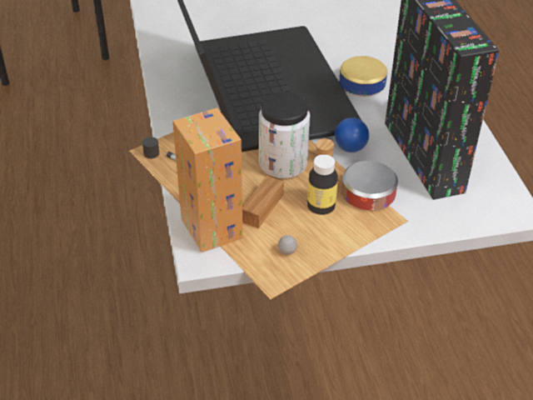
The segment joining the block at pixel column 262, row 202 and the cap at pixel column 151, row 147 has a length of 0.2 meters.
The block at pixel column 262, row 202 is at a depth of 1.3 meters.
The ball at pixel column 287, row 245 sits 1.2 meters from the camera.
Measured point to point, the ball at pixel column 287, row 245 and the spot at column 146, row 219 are 1.4 meters apart.
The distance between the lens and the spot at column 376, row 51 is 1.6 meters.
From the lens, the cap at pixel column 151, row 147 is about 1.4 meters away.
